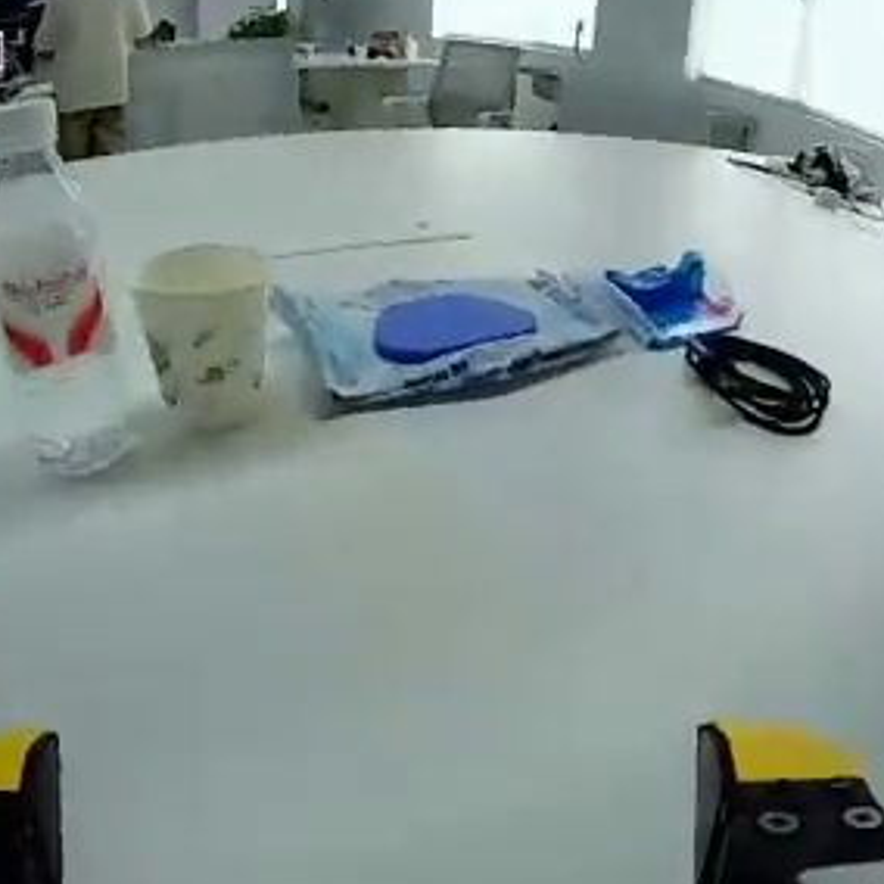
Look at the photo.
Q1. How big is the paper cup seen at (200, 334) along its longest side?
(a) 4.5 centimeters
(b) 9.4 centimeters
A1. (b) 9.4 centimeters

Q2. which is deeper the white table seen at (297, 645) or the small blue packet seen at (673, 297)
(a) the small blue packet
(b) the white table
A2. (a) the small blue packet

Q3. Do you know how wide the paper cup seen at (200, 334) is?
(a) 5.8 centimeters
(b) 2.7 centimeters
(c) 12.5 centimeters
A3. (a) 5.8 centimeters

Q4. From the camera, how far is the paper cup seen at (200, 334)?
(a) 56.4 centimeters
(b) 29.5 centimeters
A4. (b) 29.5 centimeters

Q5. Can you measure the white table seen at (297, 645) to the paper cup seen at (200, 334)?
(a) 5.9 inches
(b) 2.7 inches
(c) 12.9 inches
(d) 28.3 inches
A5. (a) 5.9 inches

